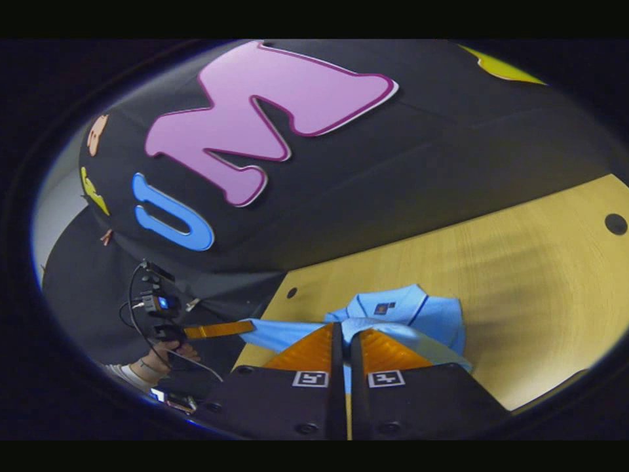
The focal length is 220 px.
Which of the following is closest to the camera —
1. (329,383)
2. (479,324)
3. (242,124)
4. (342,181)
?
(329,383)

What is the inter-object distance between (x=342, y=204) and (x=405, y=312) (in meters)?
0.279

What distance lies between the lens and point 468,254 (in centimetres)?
32.2

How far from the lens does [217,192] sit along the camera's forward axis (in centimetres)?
44.2

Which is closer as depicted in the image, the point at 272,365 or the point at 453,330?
the point at 272,365

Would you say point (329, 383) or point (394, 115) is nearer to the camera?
point (329, 383)

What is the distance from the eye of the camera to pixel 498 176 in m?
0.263

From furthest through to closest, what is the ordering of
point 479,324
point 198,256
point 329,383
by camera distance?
point 198,256
point 479,324
point 329,383

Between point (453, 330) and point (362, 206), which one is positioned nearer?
point (453, 330)

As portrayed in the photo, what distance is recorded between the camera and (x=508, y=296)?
0.653 feet

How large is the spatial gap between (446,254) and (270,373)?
16.48 inches

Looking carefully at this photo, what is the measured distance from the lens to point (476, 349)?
182 mm

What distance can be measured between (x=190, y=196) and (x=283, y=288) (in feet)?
1.731

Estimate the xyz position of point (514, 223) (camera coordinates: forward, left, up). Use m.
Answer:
(0.270, -0.389, 0.033)

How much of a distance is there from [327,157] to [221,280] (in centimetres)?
71.4

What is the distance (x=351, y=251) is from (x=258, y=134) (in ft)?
1.433

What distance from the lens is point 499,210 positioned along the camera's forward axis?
12.65 inches

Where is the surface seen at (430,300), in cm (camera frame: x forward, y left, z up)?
(30.6, -19.7, -12.8)

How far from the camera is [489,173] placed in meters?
0.268

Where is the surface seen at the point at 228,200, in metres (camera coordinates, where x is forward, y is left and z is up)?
(0.464, 0.205, 0.094)

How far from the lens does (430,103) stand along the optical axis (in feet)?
0.679

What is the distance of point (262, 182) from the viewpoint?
40.9 centimetres

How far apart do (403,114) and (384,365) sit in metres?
0.331
